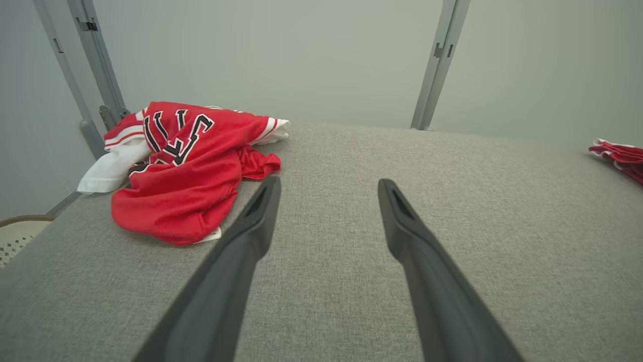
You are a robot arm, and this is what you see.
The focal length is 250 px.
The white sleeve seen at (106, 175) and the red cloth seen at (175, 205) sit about 0.131 m from each other.
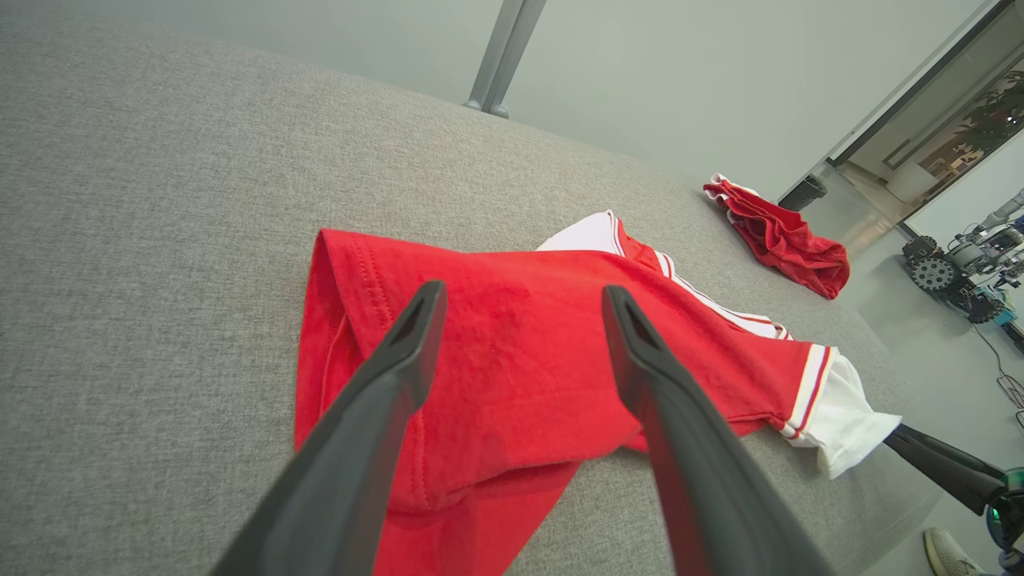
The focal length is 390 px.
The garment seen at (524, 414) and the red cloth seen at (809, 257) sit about 0.444 m from each other.
